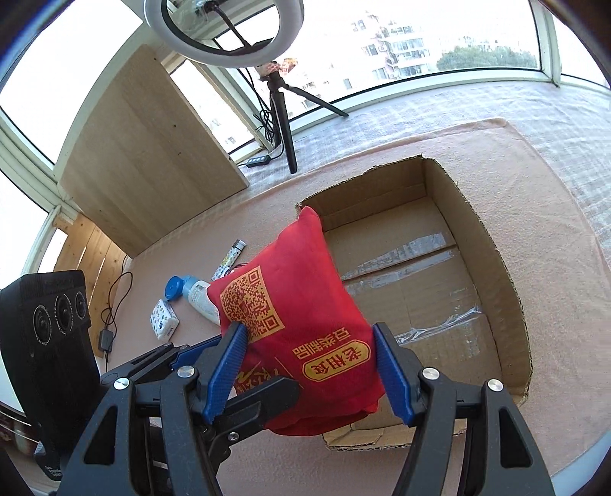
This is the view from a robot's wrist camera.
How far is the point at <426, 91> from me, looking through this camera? 373 millimeters
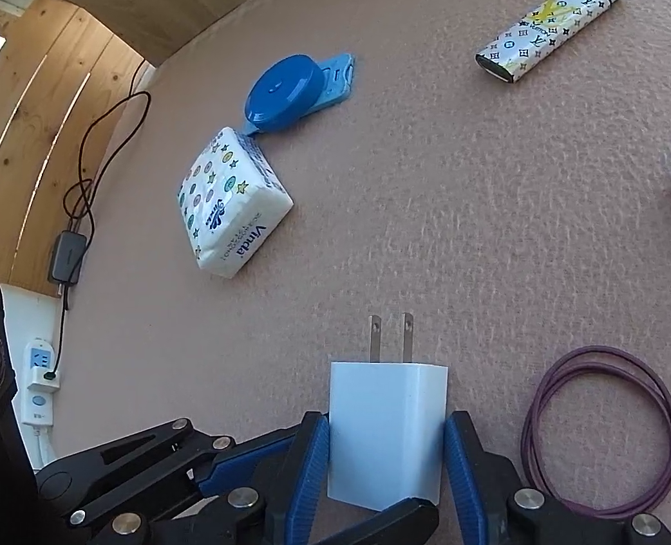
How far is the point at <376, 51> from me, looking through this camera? 194 millimeters
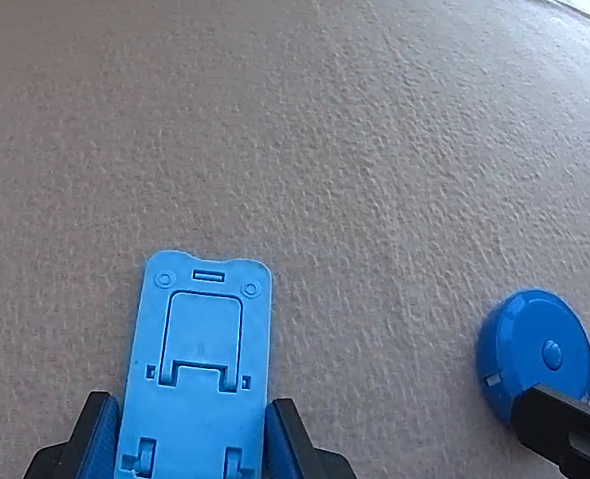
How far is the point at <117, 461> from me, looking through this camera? 104 millimeters
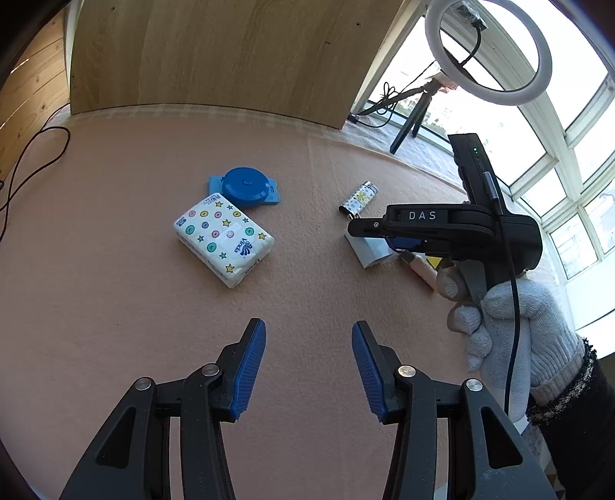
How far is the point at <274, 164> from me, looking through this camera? 281 millimeters
